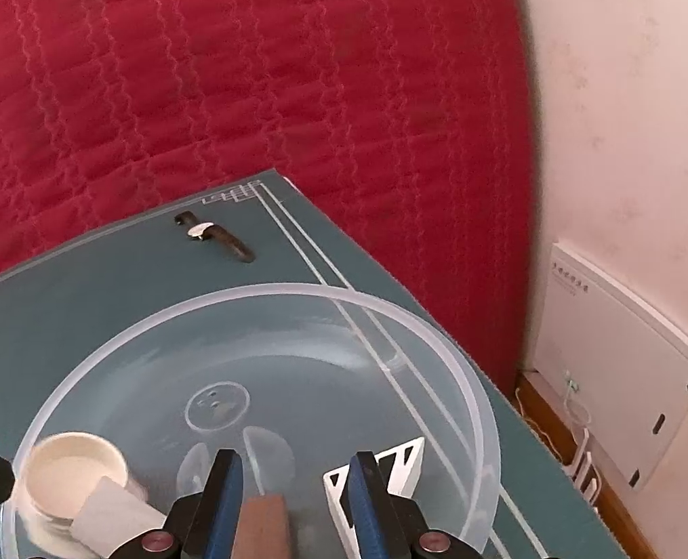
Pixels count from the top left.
how far away is the spot at (37, 365) from the camera in this shot
Roughly is fine. Say it as you would aloud. Two hundred seventy-four millimetres.
Is the spot at (491, 312) located more distant from the camera compared to the spot at (271, 305)? (Y/N) Y.
Can you tell how far the spot at (224, 177) is from the camera? Roughly is fine. Say it as you would aloud. Five hundred ninety millimetres.
Give the depth of the spot at (137, 374) relative to the camera. Roughly is fine. Say it as you would aloud. Two hundred twenty-three millimetres.
I wonder if the spot at (556, 254) is further away from the camera than the spot at (202, 359). (Y/N) Y.
